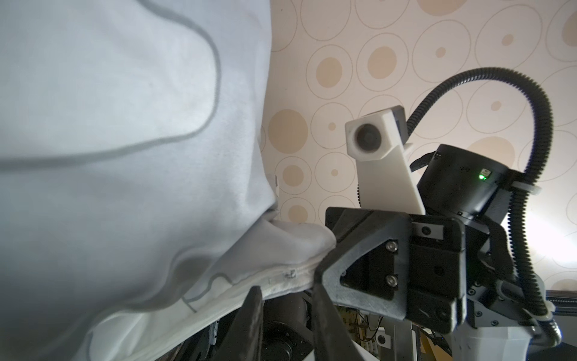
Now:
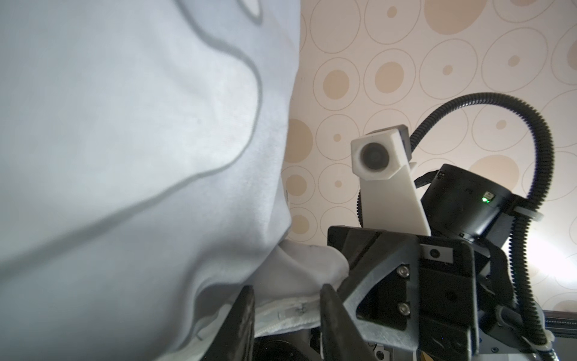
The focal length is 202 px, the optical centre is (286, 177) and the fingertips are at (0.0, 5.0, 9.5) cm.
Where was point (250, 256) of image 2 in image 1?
[230, 225]
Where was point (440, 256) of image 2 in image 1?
[431, 233]
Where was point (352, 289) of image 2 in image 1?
[337, 259]
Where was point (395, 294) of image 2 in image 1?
[385, 268]
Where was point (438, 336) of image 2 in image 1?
[424, 307]
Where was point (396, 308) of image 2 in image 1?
[385, 281]
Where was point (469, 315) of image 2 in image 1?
[456, 288]
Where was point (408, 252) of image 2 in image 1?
[397, 229]
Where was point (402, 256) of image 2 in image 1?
[390, 232]
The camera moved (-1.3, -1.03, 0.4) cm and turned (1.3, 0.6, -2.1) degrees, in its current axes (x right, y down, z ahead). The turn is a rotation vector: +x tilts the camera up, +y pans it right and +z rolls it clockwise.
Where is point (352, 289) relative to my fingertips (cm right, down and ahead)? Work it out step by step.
Match in image 1: (337, 259)
Lens distortion: small
Without the rotation = (337, 259) rotated by (-1.3, -0.6, 2.1) degrees = (332, 266)
Shift in y = 266 - 289 = -23 px
Pixels from centre = 266 - 177 = 89 px
Depth = (focal length × move down - pixels from centre × move ahead) / shift = (202 × (-1.03) - 89 × 0.4) / (-23) = (-208.06 - 35.6) / (-23) = -243.66 / (-23) = 10.6 cm
Right of the camera ≈ 3.5 cm
Down from the camera ≈ 5.5 cm
From the fingertips = (right, down, depth) - fingertips = (3.5, 5.5, 10.6) - (0.0, 5.0, 9.5) = (3.5, 0.5, 1.1) cm
Would the fingertips close on that exact spot? maybe
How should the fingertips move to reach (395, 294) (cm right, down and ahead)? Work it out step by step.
Match in image 1: (385, 268)
Lens distortion: small
Without the rotation = (385, 268) rotated by (-1.3, -0.6, 2.1) degrees = (380, 277)
Shift in y = 277 - 294 = -17 px
Pixels from centre = 277 - 177 = 100 px
Depth = (focal length × move down - pixels from centre × move ahead) / shift = (202 × (-1.03) - 100 × 0.4) / (-17) = (-208.06 - 40) / (-17) = -248.06 / (-17) = 14.6 cm
Right of the camera ≈ 7.9 cm
Down from the camera ≈ 8.0 cm
From the fingertips = (right, down, depth) - fingertips = (7.9, 8.0, 14.6) - (0.0, 5.0, 9.5) = (7.9, 3.0, 5.1) cm
Would the fingertips close on that exact spot? no
